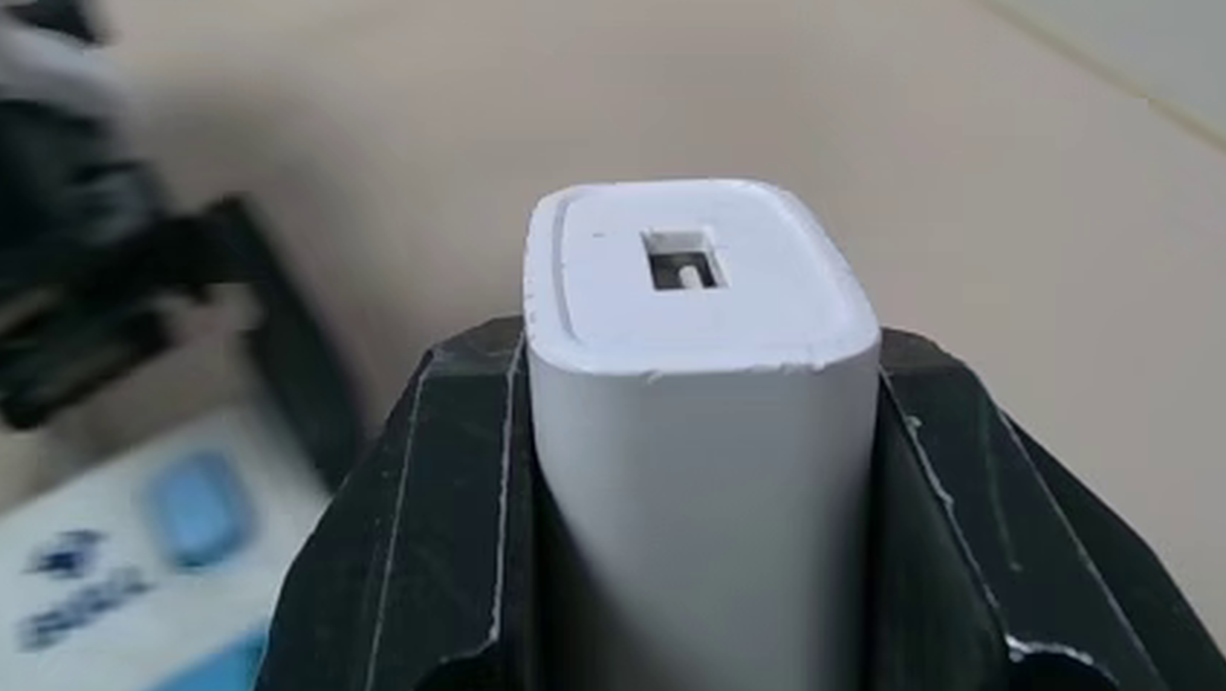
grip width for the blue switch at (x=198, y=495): 1.5 cm
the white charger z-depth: 6.9 cm
